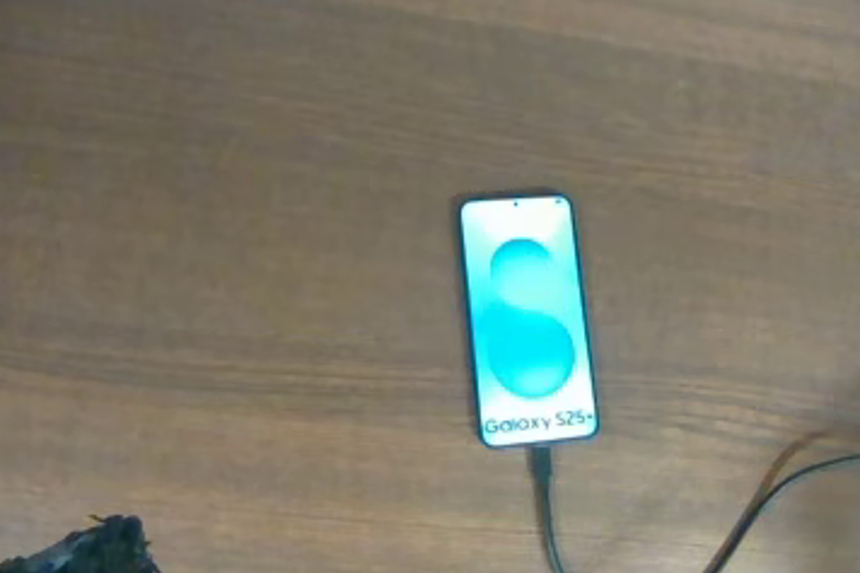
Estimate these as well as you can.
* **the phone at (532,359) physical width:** 7 centimetres
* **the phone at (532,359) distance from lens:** 50 centimetres
